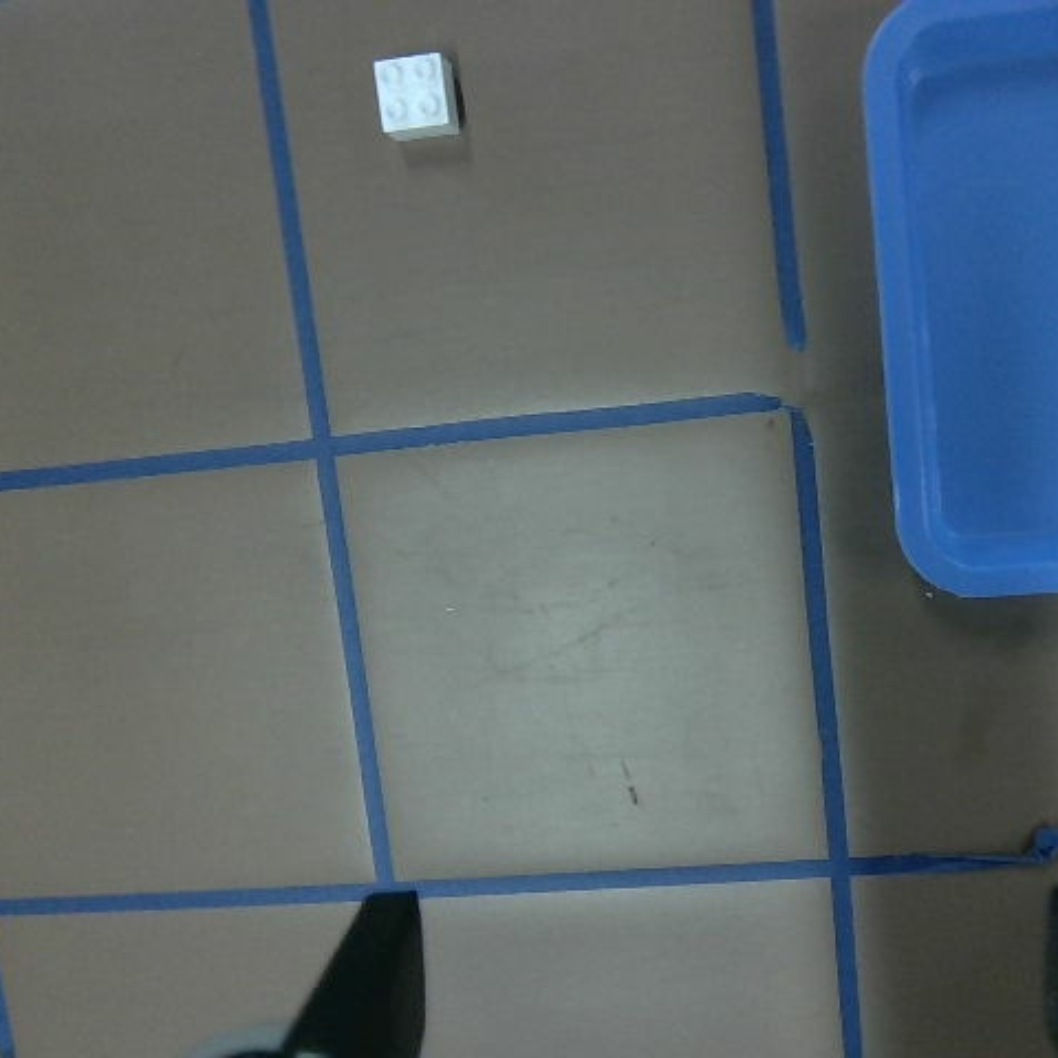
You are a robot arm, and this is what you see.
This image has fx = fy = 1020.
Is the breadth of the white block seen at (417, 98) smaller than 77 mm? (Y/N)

Y

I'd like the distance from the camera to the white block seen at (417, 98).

The white block seen at (417, 98) has a depth from the camera of 0.48 m.

